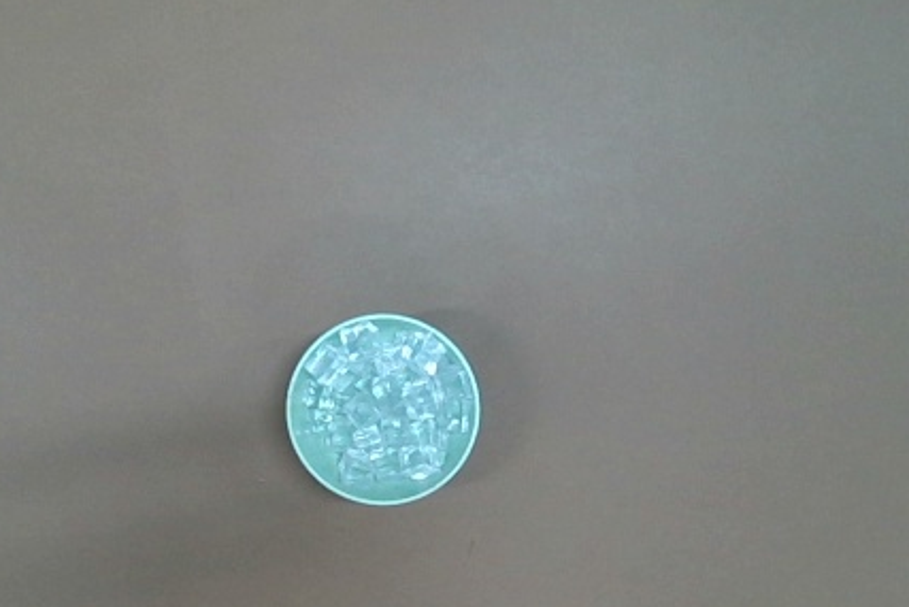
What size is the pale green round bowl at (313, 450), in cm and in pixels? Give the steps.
Real size ≈ 13.5 cm
Edges: (286, 409), (480, 409)
Size in pixels = 480 − 286 = 194 px
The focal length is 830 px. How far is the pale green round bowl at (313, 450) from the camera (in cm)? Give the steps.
Distance from the camera = focal length × real size / size in pixels = 830 × 13.5 / 194 = 57.8 cm
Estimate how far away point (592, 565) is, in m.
0.638
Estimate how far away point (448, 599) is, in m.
0.645
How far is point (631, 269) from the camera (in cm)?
60.4
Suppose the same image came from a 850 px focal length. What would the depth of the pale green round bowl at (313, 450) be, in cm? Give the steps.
Distance from the camera = focal length × real size / size in pixels = 850 × 13.5 / 194 = 59.1 cm
